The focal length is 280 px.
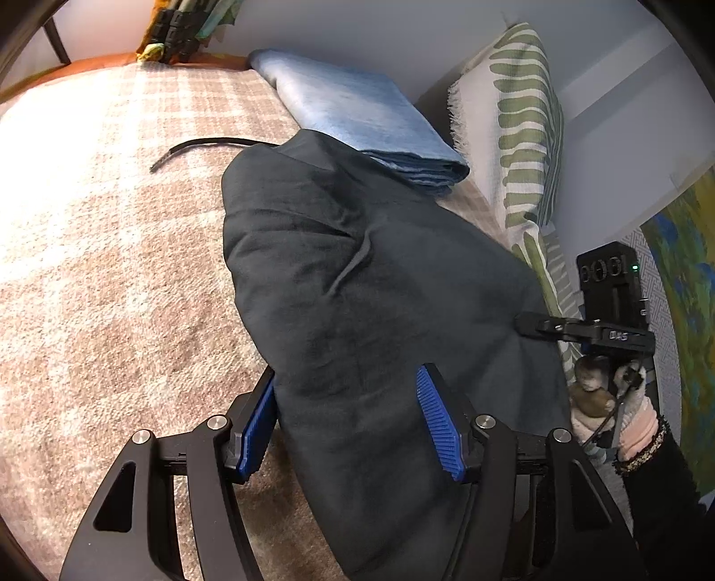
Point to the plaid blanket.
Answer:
(103, 277)

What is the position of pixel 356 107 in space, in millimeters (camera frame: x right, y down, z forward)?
(1, -215, 260)

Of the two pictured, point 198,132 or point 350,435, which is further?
point 198,132

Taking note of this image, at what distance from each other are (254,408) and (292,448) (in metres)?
0.032

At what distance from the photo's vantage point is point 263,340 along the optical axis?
0.373 feet

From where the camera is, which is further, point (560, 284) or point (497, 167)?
point (560, 284)

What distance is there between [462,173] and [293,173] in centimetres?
28.4

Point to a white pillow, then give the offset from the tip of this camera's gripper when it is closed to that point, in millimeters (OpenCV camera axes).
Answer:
(519, 116), offset (337, -405, 275)

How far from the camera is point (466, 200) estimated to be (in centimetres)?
41.9

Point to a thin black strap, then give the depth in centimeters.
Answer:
(214, 141), 15.6 centimeters

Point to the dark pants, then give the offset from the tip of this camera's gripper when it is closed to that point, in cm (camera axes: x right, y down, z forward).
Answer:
(367, 304), offset (0.6, -3.1, 1.5)

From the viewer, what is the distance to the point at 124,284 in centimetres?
9.2

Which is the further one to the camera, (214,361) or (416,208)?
(416,208)

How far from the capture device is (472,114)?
443 mm

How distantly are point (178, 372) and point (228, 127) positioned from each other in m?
0.184

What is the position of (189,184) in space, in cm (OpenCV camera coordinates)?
(-9.9, -6.7, 13.3)

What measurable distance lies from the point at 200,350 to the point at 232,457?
0.058 metres

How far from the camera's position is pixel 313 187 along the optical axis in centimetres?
15.5

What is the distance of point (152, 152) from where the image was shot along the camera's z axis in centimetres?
12.3

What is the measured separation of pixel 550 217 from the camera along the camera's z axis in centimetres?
75.9

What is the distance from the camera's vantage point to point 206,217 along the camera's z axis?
0.436 ft
